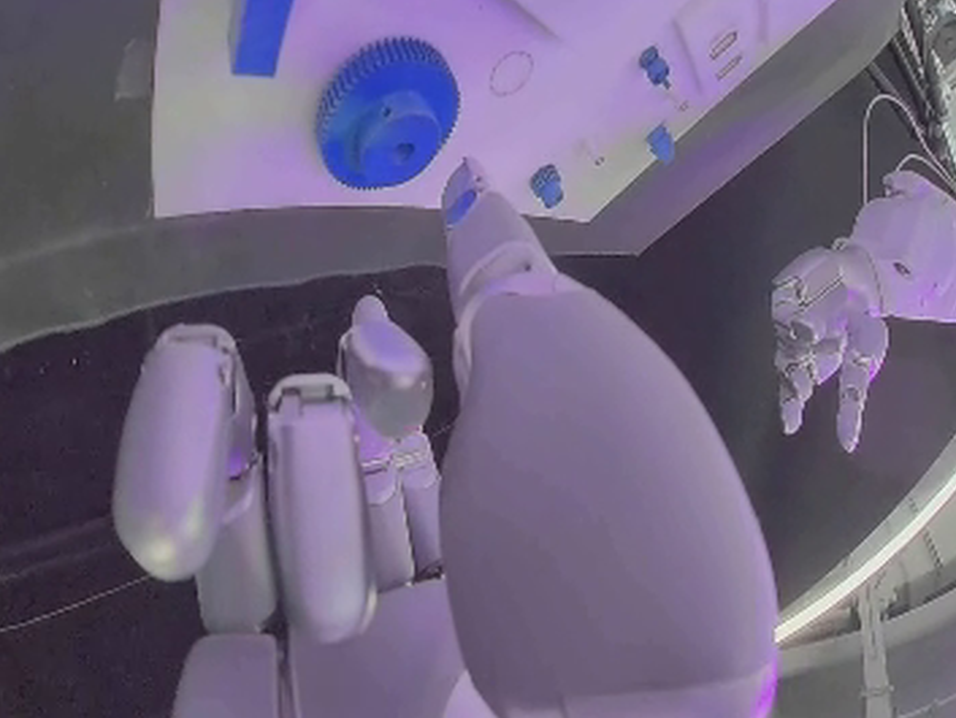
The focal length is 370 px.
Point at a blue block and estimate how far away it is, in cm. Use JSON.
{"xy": [258, 12], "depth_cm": 6.0}
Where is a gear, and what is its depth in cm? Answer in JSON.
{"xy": [391, 112], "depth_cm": 11.8}
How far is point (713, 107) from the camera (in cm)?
27.9
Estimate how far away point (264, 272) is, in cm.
19.0
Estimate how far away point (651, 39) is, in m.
0.17
